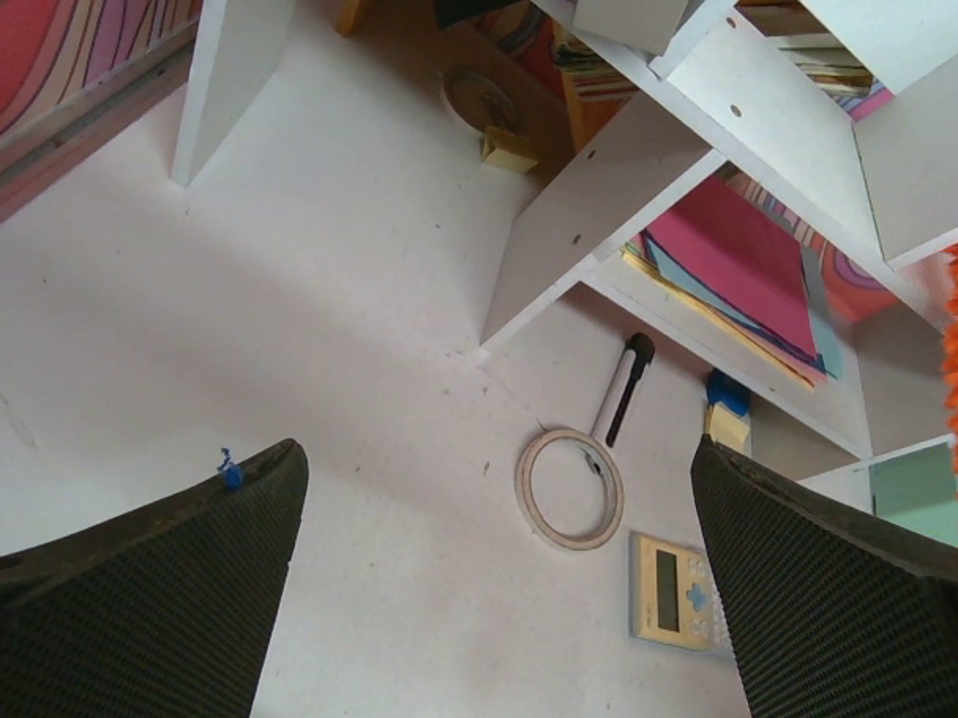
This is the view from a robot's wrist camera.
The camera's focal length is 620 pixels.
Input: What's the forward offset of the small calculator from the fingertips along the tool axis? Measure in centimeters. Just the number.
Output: 9.2
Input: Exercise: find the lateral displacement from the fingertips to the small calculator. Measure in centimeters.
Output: 13.3 right
